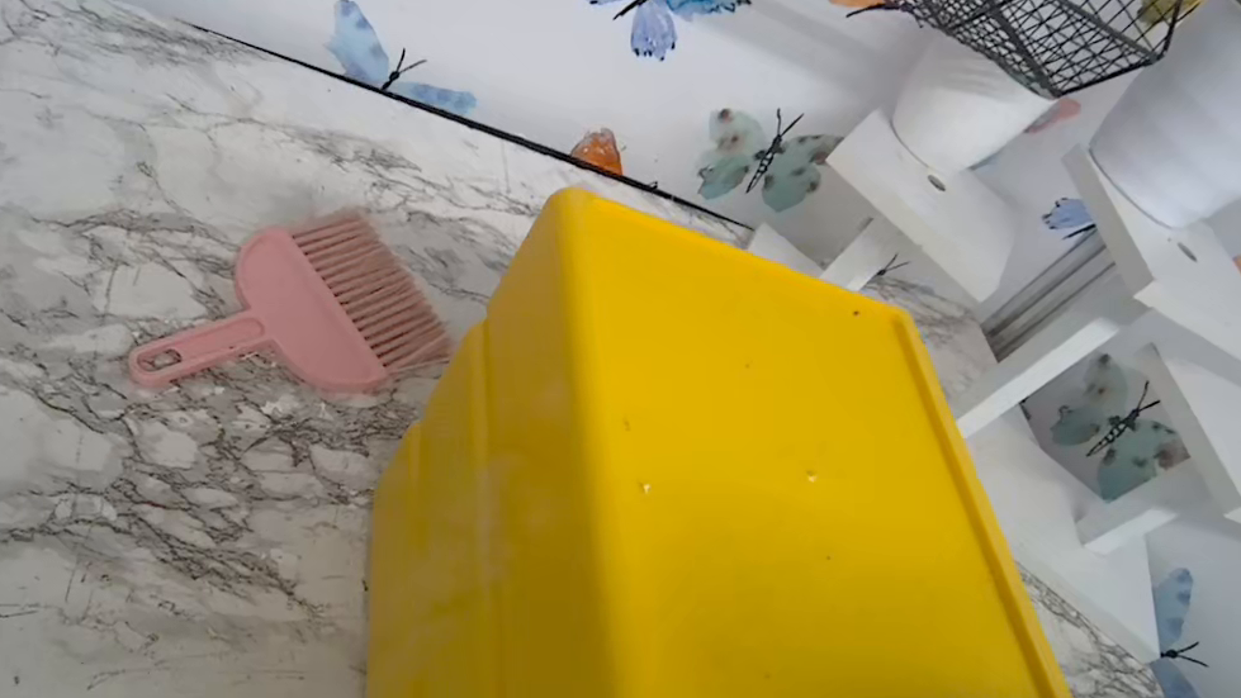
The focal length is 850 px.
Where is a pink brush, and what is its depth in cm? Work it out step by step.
Location: (315, 309)
Edges: (132, 351), (420, 289)
Size in the image = √((420 - 132)² + (351 - 289)²) = 295 px
Physical size ≈ 18.1 cm
Depth = focal length · physical size / size in the image = 850 · 18.1 / 295 = 52.2 cm
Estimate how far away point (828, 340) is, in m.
0.339
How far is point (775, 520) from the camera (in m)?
0.270
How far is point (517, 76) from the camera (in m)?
0.706
